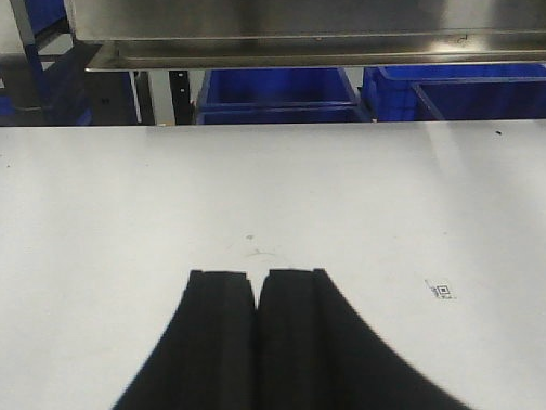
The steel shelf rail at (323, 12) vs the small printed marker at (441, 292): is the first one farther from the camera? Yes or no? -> Yes
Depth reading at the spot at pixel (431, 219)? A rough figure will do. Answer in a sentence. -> That's 48 cm.
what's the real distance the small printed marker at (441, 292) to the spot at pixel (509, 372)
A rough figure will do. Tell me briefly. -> Straight line: 7 cm.
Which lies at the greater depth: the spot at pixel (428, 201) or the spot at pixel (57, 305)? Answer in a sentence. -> The more distant is the spot at pixel (428, 201).
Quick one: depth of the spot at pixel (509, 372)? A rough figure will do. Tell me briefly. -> Maybe 38 cm.
